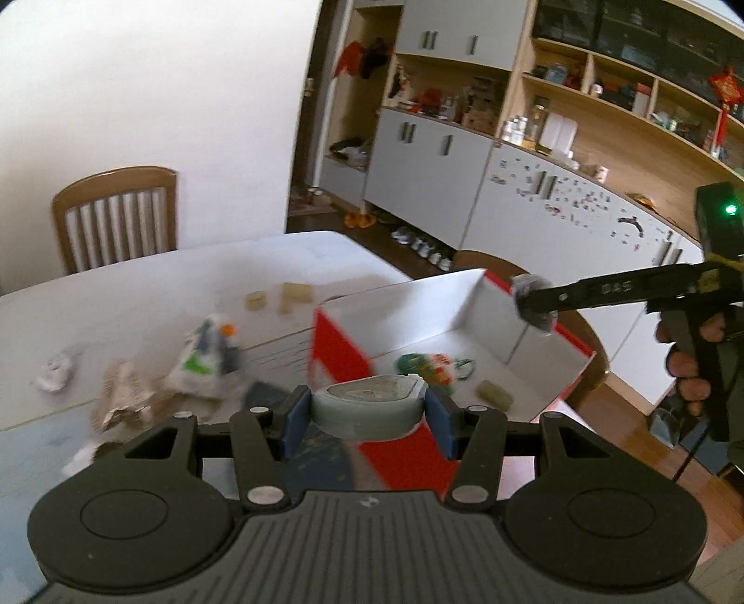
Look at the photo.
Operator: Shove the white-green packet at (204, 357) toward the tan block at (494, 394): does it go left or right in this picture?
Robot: right
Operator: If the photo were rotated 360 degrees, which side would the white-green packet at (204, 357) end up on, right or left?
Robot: left
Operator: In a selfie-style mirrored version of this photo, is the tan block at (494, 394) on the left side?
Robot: yes
